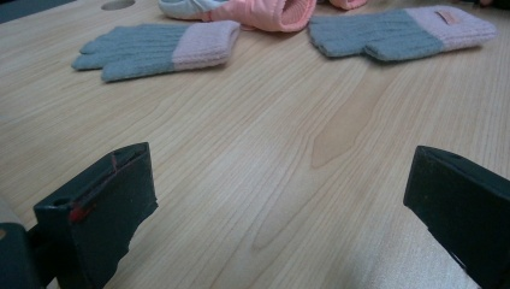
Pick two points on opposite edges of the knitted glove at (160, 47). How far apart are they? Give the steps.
Actual span ≈ 16.0 cm
Edge pixels: (75, 60), (236, 36)
Span in the image = √((236 − 75)² + (60 − 36)²) = 163 px
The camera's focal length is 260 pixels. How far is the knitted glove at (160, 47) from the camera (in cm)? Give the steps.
Distance = focal length × actual span ÷ span in the image = 260 × 16.0 ÷ 163 = 25.5 cm
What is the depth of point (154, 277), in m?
0.115
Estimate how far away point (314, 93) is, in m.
0.207
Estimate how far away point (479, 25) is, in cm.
23.8
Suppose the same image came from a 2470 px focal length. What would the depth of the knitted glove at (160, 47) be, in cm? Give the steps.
Distance = focal length × actual span ÷ span in the image = 2470 × 16.0 ÷ 163 = 242.5 cm
